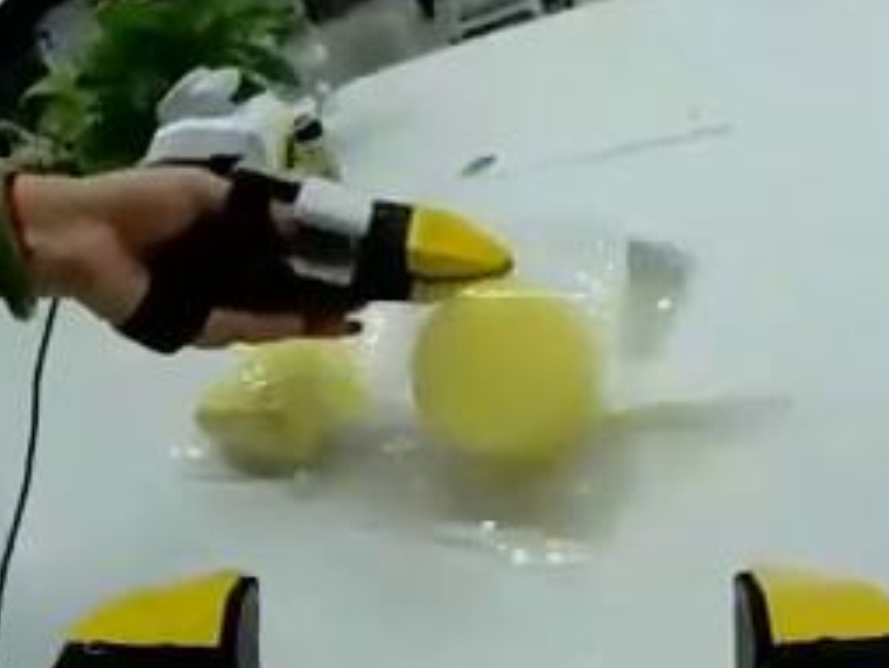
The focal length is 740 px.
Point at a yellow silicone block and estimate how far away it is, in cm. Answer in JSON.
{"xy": [509, 354], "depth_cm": 31.5}
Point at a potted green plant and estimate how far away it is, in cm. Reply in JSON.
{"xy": [204, 15], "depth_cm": 86.0}
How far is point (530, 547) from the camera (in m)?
0.288
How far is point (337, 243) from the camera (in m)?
0.323
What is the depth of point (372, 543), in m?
0.325
